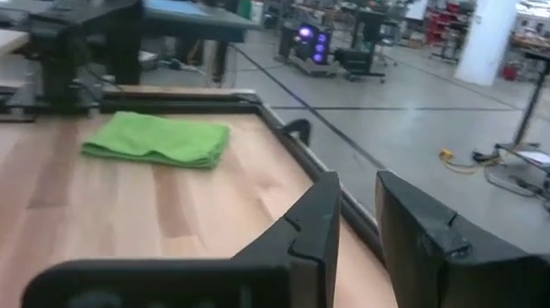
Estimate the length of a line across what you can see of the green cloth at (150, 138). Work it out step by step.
Real size ≈ 19.5 cm
Edges: (97, 132), (225, 147)
Size in pixels = √((225 - 97)² + (147 - 132)²) = 129 px
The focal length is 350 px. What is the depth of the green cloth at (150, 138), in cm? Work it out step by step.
Distance = focal length · real size / size in pixels = 350 · 19.5 / 129 = 52.9 cm
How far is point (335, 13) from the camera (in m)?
4.996
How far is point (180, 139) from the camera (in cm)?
58.6
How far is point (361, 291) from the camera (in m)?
0.369
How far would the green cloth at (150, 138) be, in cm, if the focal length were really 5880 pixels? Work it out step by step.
Distance = focal length · real size / size in pixels = 5880 · 19.5 / 129 = 888.8 cm
